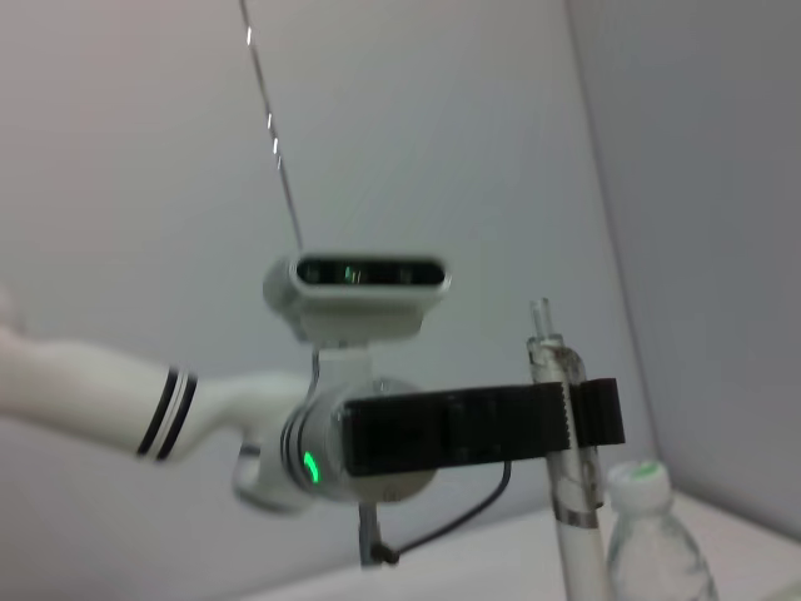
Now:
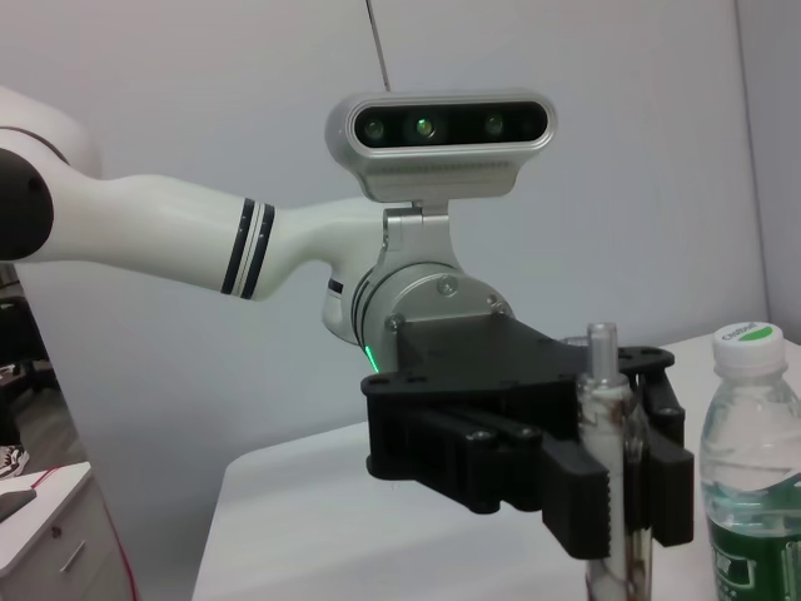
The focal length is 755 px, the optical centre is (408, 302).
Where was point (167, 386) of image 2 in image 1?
[65, 559]
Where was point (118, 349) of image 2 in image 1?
[16, 520]
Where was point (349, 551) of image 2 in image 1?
out of view
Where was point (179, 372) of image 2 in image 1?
[80, 544]
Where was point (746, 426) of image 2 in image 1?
[643, 557]
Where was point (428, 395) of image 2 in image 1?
moved
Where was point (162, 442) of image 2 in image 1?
out of view
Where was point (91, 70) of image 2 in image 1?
[19, 240]
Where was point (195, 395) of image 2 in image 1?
[96, 569]
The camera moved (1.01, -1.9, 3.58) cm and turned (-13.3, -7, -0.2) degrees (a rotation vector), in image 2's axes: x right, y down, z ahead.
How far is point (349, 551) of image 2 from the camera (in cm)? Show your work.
Match in image 1: out of view, so can't triangulate
Depth ≈ 59.6 cm
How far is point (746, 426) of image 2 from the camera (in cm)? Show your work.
Match in image 1: (643, 557)
Lens distortion: small
Without the rotation = (643, 557) rotated by (13.3, 7, 0.2) degrees = (734, 381)
Disparity in y = 381 - 426 = -45 px
Pixels from centre = 381 - 302 = 79 px
Depth = (focal length · move down - pixels from centre · move ahead) / disparity = (755 · (-1.9) - 79 · 3.58) / (-45) = (-1434.5 - 282.82) / (-45) = -1717.32 / (-45) = 38.2 cm
